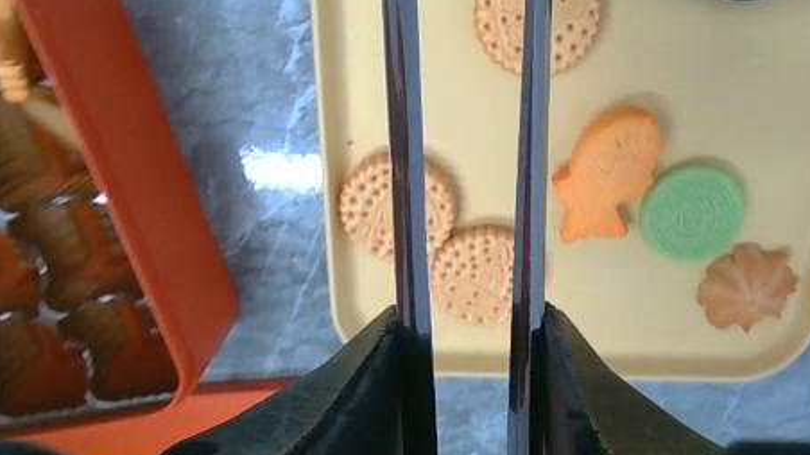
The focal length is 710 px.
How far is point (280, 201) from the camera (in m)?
0.306
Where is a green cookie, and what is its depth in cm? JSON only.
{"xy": [694, 208], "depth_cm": 29.8}
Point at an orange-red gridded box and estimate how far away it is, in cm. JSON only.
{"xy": [74, 15], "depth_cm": 23.7}
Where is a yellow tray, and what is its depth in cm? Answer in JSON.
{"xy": [758, 86], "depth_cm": 28.5}
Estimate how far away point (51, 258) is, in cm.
27.8
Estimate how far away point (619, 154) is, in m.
0.279
